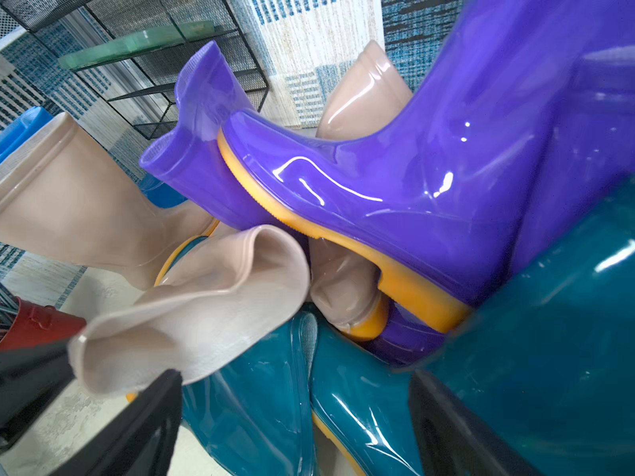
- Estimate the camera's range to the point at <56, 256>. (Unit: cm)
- around 33.0 cm
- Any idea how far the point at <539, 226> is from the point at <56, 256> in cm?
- around 50.5 cm
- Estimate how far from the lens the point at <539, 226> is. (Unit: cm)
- around 16.3 cm
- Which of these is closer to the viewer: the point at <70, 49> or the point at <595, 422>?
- the point at <595, 422>
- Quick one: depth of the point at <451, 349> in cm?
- around 18.8 cm
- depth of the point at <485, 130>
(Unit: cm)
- around 16.5 cm
